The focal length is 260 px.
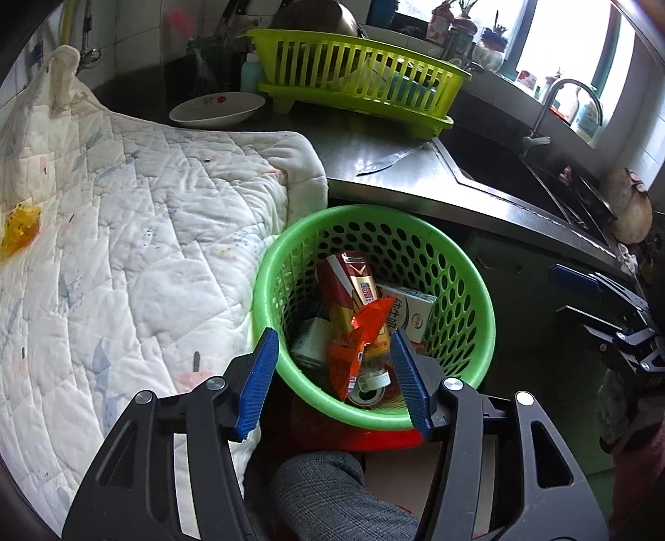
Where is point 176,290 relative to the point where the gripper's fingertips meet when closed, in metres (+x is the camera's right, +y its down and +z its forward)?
(-0.124, -0.018, 0.044)

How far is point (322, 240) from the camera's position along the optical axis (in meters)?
0.336

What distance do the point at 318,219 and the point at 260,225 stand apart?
0.082 m

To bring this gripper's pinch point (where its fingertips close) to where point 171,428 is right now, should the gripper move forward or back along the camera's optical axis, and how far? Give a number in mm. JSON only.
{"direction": "back", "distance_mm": 75}

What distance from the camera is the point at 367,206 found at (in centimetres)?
33.3

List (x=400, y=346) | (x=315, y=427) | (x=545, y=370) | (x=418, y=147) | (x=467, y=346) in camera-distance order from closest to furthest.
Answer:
(x=400, y=346) → (x=467, y=346) → (x=315, y=427) → (x=418, y=147) → (x=545, y=370)

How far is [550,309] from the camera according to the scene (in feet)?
1.774

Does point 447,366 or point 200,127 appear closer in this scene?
point 447,366

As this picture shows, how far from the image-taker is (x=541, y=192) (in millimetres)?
529

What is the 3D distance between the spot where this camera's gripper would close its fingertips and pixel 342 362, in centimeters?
16.6

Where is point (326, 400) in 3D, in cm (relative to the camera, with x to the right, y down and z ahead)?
(-0.6, 10.4, 18.5)

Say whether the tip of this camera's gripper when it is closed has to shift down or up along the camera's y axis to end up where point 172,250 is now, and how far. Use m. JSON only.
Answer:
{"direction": "up", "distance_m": 0.051}

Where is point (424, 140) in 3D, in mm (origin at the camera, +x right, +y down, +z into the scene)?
(192, -274, 473)

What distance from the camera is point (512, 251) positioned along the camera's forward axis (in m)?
0.399

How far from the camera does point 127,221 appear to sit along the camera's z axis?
7.98 inches

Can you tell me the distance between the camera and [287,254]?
11.15 inches

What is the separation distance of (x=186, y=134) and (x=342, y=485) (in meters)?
0.533

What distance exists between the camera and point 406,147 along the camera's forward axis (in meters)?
0.423

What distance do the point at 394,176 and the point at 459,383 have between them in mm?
325

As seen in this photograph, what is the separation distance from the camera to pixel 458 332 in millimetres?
305

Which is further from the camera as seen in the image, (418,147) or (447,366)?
(418,147)

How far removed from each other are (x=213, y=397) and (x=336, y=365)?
242 millimetres

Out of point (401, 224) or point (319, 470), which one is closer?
point (319, 470)

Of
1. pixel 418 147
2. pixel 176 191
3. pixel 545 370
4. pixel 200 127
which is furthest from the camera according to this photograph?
pixel 545 370

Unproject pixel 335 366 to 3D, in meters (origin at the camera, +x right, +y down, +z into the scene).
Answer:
(0.001, 0.116, 0.293)

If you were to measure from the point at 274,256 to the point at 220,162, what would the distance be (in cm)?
14.7
